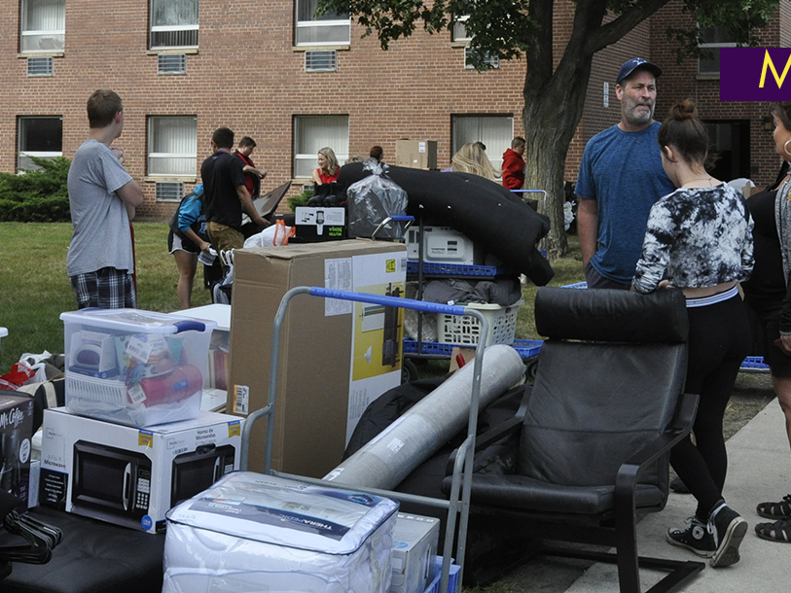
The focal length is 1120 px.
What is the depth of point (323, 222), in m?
7.20
